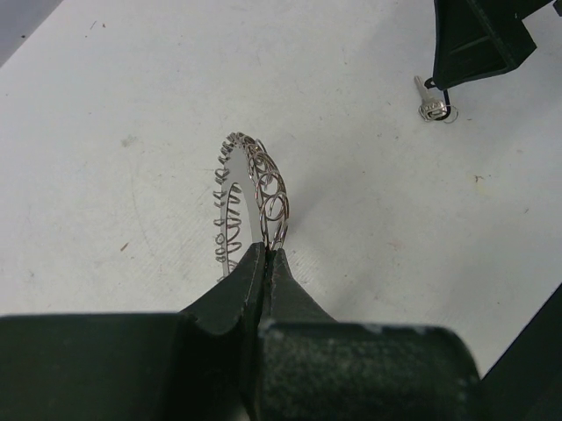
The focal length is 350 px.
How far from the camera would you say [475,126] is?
335 millimetres

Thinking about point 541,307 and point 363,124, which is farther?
point 363,124

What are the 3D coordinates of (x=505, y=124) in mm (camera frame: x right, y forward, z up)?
(219, 330, 87)

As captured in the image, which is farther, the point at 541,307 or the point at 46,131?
the point at 46,131

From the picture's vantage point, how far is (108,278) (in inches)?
14.97

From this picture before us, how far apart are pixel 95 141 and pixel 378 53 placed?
352mm

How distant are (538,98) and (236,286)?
0.374m

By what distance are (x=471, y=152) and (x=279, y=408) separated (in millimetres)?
363

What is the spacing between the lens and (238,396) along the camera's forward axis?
0.214ft

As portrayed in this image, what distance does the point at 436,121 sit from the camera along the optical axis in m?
0.344

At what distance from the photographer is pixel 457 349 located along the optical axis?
3.2cm

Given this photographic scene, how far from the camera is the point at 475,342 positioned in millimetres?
294

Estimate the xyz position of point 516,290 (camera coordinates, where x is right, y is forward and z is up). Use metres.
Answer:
(0.206, 0.296, -0.066)

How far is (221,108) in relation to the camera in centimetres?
40.0

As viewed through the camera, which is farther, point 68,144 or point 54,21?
point 54,21

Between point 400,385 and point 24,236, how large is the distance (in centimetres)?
50.3

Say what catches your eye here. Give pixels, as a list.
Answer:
- keyring (255,188)

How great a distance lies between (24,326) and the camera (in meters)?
0.033
